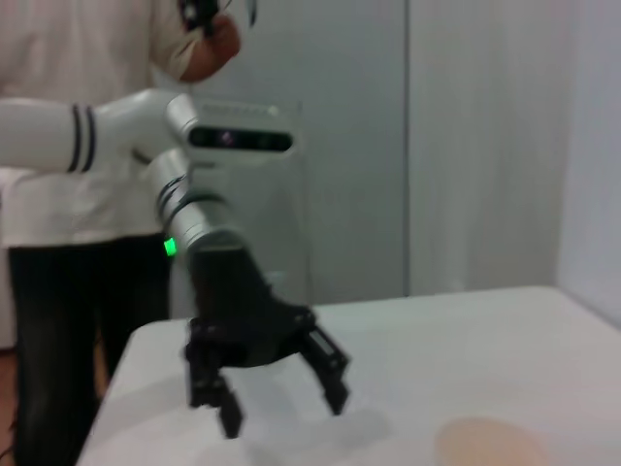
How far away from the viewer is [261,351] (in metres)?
0.474

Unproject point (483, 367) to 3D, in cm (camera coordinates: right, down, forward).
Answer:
(19.3, 15.4, 68.4)

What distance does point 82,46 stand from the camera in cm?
97.9

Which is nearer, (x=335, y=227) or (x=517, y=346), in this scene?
(x=517, y=346)

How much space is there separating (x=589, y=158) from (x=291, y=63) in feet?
3.980

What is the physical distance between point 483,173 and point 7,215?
0.967 metres

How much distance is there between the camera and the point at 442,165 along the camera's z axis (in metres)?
1.573

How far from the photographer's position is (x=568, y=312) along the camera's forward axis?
82.7 centimetres

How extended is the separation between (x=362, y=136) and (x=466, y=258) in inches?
23.65

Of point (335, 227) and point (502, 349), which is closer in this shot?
point (502, 349)

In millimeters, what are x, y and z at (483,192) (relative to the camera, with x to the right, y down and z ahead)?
(377, -94, 1334)

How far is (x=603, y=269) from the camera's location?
2.639 ft

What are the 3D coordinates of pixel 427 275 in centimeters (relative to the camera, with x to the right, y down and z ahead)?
(33.4, 12.4, 178.2)

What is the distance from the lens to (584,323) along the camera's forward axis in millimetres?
787

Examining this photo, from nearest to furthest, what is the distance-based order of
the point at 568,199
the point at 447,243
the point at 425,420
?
the point at 425,420 → the point at 568,199 → the point at 447,243

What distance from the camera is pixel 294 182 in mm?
1960

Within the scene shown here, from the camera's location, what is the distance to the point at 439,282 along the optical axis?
5.529 feet

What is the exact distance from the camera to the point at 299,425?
589 mm

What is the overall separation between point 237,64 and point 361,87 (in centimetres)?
40.4

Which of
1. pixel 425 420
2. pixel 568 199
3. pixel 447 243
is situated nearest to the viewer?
pixel 425 420

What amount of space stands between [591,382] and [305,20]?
146.2 centimetres

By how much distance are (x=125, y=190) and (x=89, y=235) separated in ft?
0.339

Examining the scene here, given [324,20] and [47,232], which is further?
[324,20]
